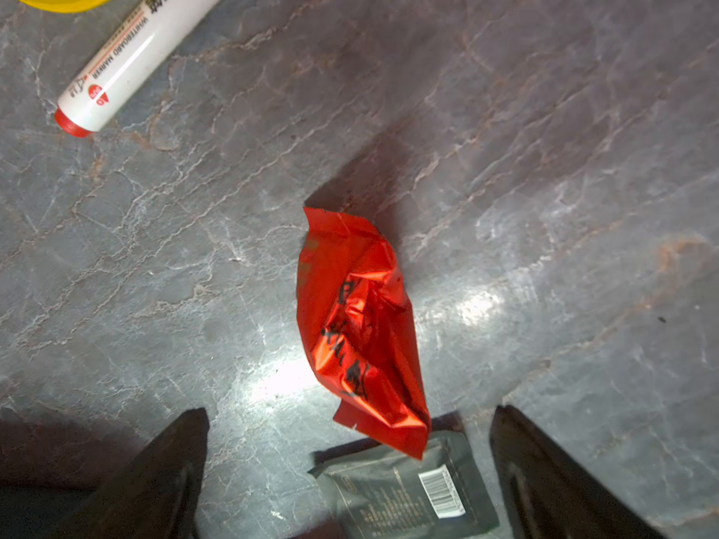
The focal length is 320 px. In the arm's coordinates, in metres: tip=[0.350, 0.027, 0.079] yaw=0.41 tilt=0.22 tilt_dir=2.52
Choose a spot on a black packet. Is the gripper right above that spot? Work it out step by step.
Black packet: pixel (408, 492)
Spot straight below the gripper: (355, 370)
Error right in the image ≈ 0.027 m
Error up in the image ≈ -0.102 m
Image right, in the arm's axes = (cos(yaw), sin(yaw)) = (cos(0.41), sin(0.41)) = (0.917, 0.399)
Image up, in the arm's axes = (-sin(yaw), cos(yaw)) = (-0.399, 0.917)
Move = error right * image right + error up * image up = 0.027 * (0.917, 0.399) + (-0.102) * (-0.399, 0.917) = (0.065, -0.083) m
Target = tip + move = (0.350, 0.027) + (0.065, -0.083) = (0.415, -0.056) m
Distance to move = sqrt(0.065^2 + (-0.083)^2) = 0.105 m
Lined up (within 0.02 m)? 0.105 >= 0.02, so no
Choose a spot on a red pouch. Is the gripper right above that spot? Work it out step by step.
Red pouch: pixel (358, 322)
Spot straight below the gripper: (355, 370)
Error right in the image ≈ 0.000 m
Error up in the image ≈ 0.015 m
Image right, in the arm's axes = (cos(yaw), sin(yaw)) = (cos(0.41), sin(0.41)) = (0.917, 0.399)
Image up, in the arm's axes = (-sin(yaw), cos(yaw)) = (-0.399, 0.917)
Move = error right * image right + error up * image up = 0.000 * (0.917, 0.399) + 0.015 * (-0.399, 0.917) = (-0.006, 0.014) m
Target = tip + move = (0.350, 0.027) + (-0.006, 0.014) = (0.344, 0.041) m
Distance to move = sqrt((-0.006)^2 + 0.014^2) = 0.015 m
Lined up (within 0.02 m)? 0.015 < 0.02, so yes
